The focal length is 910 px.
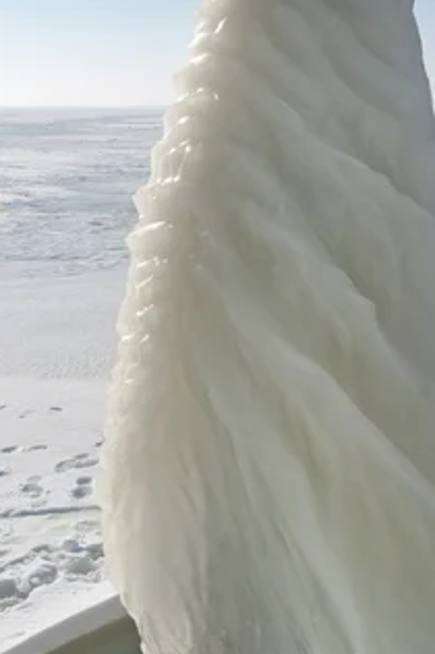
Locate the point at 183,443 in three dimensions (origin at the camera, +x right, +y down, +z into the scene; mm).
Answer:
(-67, 230, 1779)

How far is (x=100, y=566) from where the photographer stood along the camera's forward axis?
14.4ft

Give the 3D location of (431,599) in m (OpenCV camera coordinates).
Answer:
(0.44, 0.56, 1.83)

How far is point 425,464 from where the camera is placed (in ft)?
6.25

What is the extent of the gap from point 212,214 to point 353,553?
0.73m

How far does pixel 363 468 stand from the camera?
179cm

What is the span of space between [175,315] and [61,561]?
296 cm

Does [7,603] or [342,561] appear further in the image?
[7,603]

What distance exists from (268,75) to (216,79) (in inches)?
4.1

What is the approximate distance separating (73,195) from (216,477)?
674 inches

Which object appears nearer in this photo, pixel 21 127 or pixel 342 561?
pixel 342 561

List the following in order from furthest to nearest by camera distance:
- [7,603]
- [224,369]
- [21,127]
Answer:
[21,127], [7,603], [224,369]

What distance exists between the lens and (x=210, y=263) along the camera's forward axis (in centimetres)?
175

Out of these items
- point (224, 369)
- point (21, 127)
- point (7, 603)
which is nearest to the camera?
point (224, 369)

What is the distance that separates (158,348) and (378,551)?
1.99 ft

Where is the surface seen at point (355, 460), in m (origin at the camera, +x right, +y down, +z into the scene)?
(0.27, 0.27, 1.79)

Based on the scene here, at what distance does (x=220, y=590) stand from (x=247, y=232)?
0.74 metres

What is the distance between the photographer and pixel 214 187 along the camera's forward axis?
1.77 meters

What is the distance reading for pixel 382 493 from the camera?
1.80 m

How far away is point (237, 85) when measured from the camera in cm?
181

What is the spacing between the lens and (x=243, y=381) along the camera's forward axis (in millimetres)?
1773

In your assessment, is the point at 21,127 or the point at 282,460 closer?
the point at 282,460

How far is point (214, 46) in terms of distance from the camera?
185 centimetres
